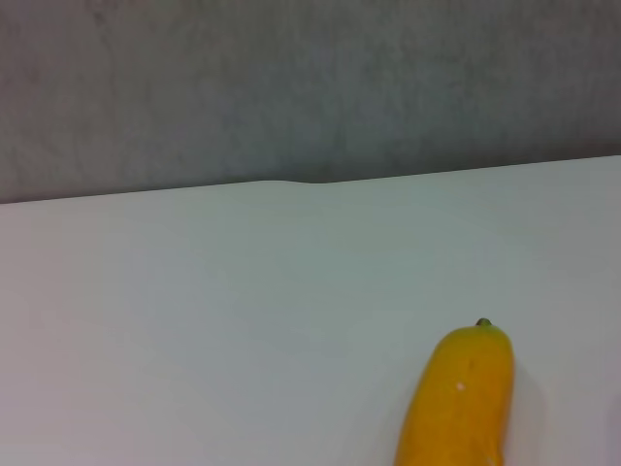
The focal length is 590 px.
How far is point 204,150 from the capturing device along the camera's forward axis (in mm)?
535

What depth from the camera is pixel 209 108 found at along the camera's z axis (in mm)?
520

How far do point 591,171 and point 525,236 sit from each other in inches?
4.97

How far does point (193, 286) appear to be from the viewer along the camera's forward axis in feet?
1.424

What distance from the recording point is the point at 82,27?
48.3 cm

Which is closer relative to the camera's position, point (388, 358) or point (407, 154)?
point (388, 358)

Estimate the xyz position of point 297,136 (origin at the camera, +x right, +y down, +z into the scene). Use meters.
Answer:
(-0.006, -0.091, 0.540)

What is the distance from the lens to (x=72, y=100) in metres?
0.505

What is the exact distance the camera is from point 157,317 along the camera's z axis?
1.340 feet

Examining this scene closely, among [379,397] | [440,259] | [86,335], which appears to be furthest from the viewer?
[440,259]

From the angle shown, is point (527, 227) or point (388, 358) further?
point (527, 227)

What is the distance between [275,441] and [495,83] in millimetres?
383

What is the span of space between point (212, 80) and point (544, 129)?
0.315 m

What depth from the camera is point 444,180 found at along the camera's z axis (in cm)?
53.3

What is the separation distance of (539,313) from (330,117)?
250mm

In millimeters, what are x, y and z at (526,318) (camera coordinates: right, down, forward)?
(144, 54, 387)

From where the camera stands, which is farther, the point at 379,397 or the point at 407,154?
the point at 407,154

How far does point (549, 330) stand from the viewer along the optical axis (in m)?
0.376

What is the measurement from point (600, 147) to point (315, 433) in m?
0.435

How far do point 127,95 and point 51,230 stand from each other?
0.131 meters

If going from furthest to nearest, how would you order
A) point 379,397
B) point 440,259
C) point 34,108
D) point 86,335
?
point 34,108
point 440,259
point 86,335
point 379,397

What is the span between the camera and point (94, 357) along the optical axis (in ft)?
1.235

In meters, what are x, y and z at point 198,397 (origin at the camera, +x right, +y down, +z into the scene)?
(-0.061, 0.094, 0.344)
